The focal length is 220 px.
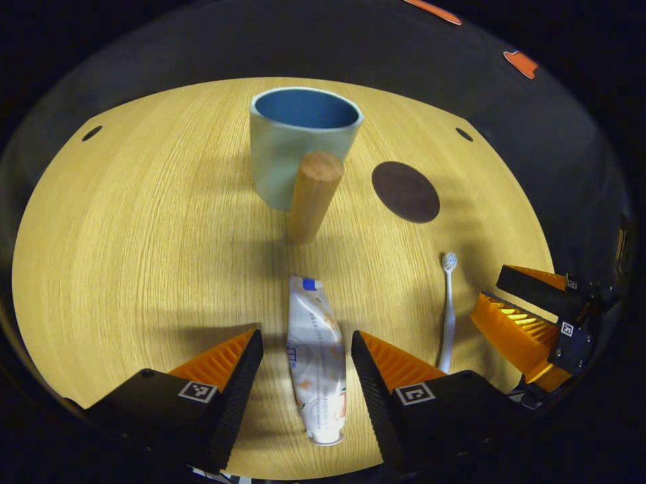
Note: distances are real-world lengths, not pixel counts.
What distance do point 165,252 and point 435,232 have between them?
10.93 inches

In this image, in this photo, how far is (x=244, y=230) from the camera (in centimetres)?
18.0

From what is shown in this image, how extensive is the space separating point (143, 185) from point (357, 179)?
25.0 centimetres

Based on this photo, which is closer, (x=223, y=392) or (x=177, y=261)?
(x=223, y=392)

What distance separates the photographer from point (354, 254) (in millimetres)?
188

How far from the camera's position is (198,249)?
0.165 metres

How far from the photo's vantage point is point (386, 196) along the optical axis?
223mm

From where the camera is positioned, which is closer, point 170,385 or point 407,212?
point 170,385

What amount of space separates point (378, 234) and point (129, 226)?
0.258 meters

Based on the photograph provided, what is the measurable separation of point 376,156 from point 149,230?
0.277 m

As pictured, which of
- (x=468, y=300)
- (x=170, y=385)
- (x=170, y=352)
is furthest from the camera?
(x=468, y=300)

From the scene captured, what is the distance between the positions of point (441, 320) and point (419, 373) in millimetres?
124

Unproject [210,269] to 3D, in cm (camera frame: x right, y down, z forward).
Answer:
(-9.3, 2.6, 16.0)

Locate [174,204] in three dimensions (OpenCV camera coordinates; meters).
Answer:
(-0.149, -0.044, 0.178)

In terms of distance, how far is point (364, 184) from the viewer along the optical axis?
22.3 cm

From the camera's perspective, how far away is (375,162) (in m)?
0.244

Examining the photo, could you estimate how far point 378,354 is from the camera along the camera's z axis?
104 mm

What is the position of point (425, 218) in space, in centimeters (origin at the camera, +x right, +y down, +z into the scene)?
(11.7, -3.1, 22.5)

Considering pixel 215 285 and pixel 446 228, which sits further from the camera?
pixel 446 228

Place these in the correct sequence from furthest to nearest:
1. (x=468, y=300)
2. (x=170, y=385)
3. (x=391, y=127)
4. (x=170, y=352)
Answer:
(x=391, y=127) → (x=468, y=300) → (x=170, y=352) → (x=170, y=385)

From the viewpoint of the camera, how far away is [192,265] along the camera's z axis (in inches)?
6.21

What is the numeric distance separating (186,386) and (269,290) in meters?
0.110

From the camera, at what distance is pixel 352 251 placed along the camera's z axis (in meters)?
0.189
